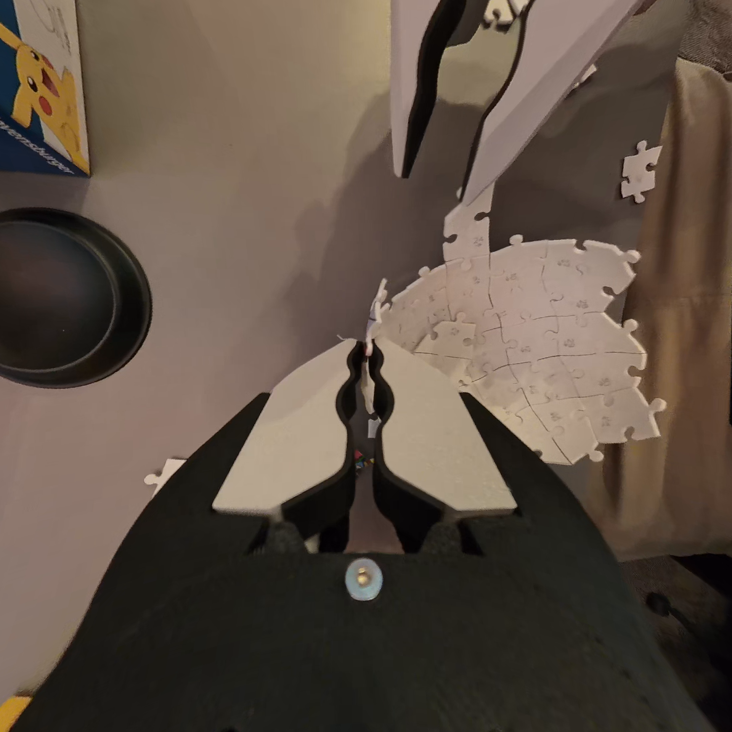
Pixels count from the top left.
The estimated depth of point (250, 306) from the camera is 17.8 cm.
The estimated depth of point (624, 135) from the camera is 21.1 cm.
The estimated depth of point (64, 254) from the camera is 14.9 cm.
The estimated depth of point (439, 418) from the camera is 8.5 cm.
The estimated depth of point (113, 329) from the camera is 15.6 cm.
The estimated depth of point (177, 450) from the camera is 17.7 cm.
